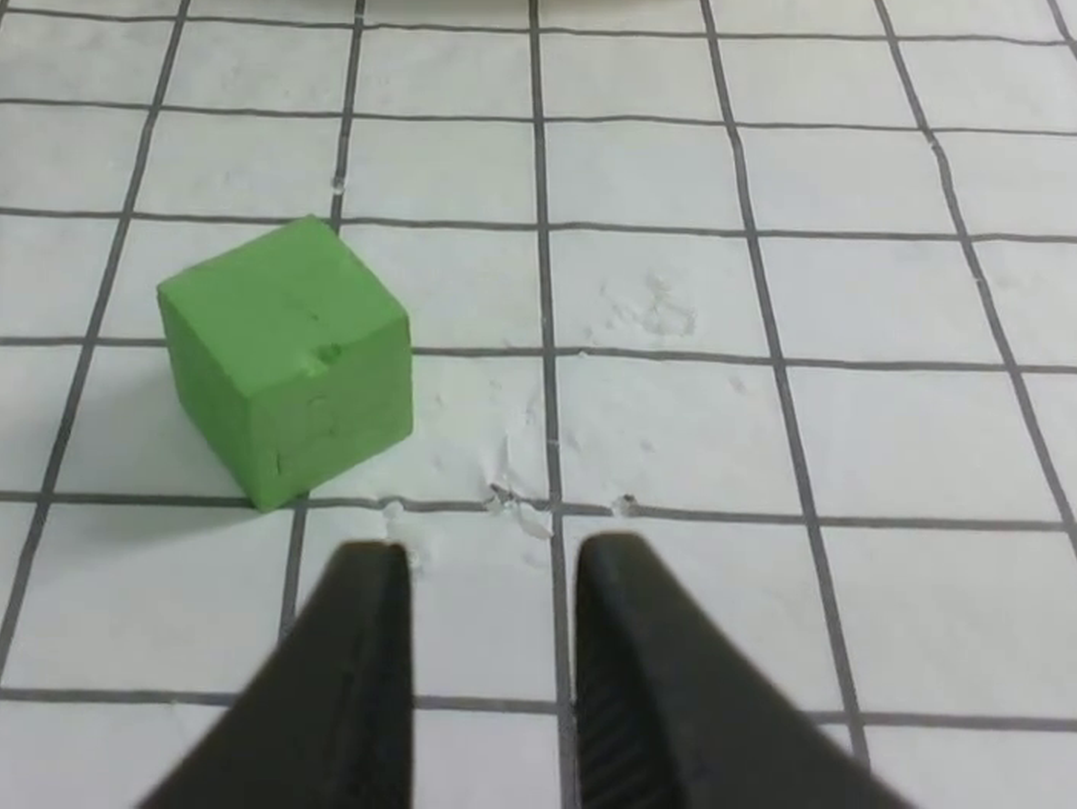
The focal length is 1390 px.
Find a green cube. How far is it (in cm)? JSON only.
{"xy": [290, 359], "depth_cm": 24.3}
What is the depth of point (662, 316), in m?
0.303
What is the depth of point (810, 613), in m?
0.250
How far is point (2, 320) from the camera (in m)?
0.299
